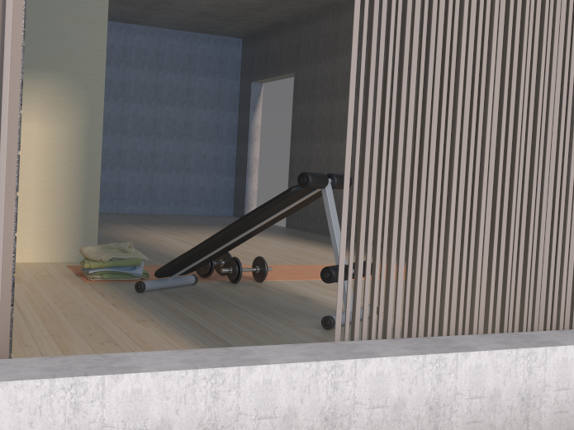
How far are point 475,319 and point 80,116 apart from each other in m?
3.68

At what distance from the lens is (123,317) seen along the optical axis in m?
3.51

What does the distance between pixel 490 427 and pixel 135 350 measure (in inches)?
55.3

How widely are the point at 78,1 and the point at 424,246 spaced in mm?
3811

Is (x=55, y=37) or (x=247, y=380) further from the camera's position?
(x=55, y=37)

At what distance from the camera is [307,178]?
359 cm

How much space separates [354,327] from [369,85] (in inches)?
28.2

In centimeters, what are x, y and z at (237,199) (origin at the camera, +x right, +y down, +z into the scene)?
(-77, -24, 1133)

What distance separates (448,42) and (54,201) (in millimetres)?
3667

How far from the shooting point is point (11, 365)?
168 cm

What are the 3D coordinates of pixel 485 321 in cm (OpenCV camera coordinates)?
(65, 35, 245)

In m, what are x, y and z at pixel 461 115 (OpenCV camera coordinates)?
(0.56, -0.32, 2.36)

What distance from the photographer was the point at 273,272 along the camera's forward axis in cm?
535

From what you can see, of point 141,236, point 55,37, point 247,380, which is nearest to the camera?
point 247,380

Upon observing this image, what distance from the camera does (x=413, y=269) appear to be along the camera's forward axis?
230 centimetres

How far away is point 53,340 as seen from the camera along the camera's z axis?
298 centimetres

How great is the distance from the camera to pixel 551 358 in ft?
7.40

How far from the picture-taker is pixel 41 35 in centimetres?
505

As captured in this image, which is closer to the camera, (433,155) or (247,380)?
(247,380)

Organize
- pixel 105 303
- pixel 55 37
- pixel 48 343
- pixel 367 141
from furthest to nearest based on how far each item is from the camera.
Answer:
pixel 55 37, pixel 105 303, pixel 48 343, pixel 367 141

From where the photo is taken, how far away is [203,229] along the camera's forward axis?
28.7ft

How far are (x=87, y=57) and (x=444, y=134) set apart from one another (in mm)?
3585

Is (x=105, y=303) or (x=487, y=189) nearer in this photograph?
(x=487, y=189)
